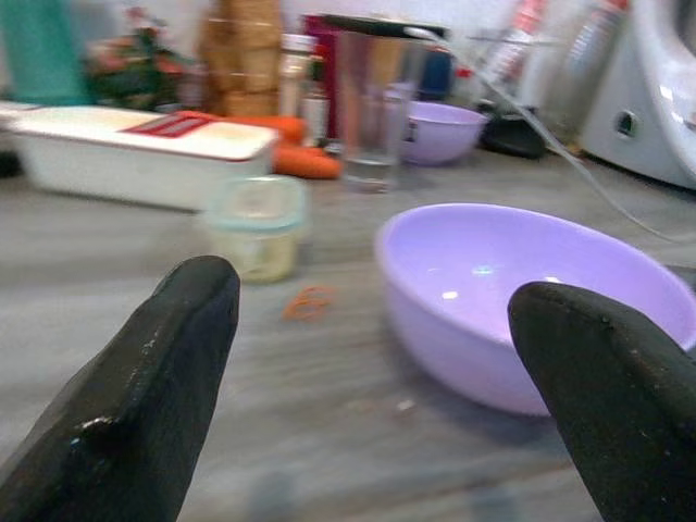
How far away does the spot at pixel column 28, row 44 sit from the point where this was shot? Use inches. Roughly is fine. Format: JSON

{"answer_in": 18}

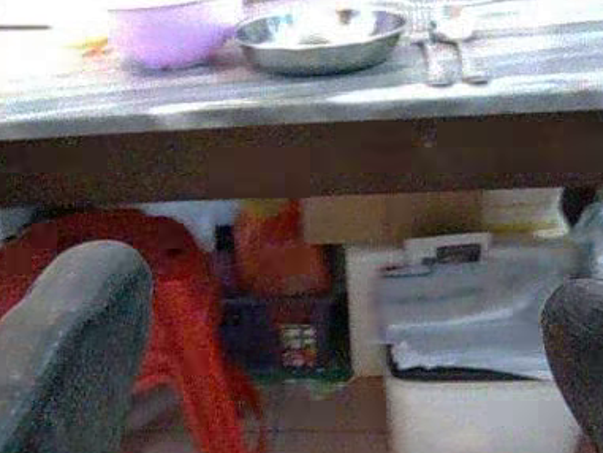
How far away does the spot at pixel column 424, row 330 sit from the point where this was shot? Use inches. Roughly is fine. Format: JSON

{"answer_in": 38}

